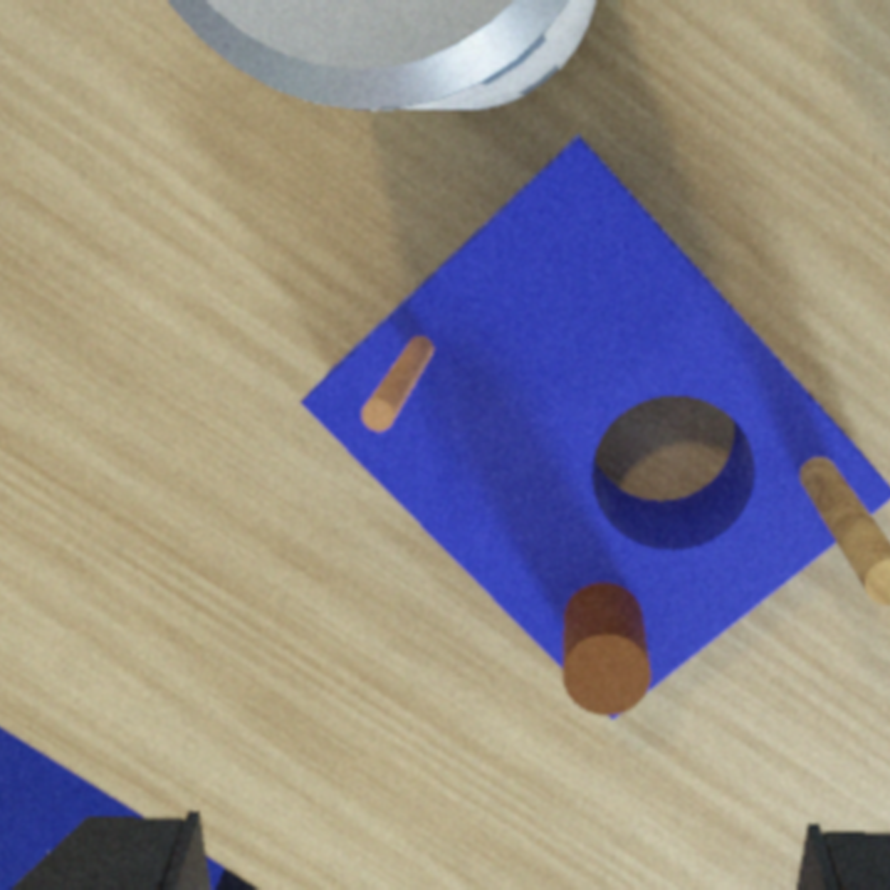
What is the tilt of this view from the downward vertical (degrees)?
17
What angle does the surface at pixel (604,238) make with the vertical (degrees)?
90
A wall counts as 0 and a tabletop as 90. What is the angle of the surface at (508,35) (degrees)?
45
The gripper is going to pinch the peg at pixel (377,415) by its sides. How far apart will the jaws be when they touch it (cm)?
0.5
